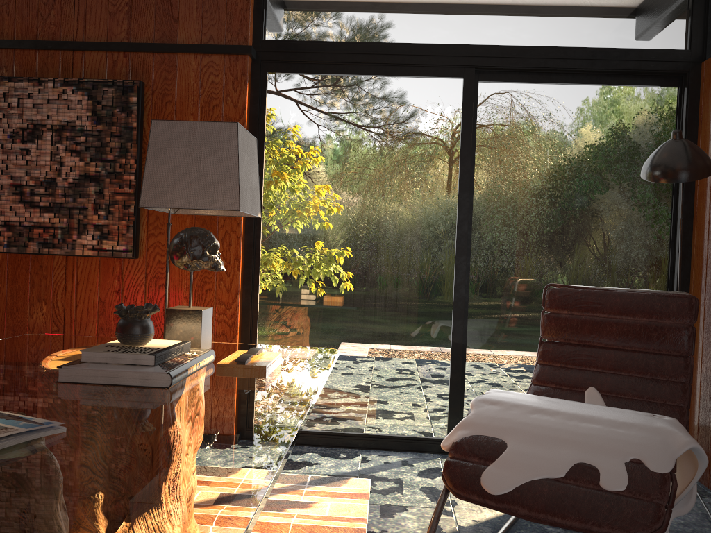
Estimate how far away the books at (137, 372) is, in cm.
166.3
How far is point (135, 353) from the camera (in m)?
1.653
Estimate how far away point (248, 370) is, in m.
1.734
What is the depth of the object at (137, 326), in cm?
167.6
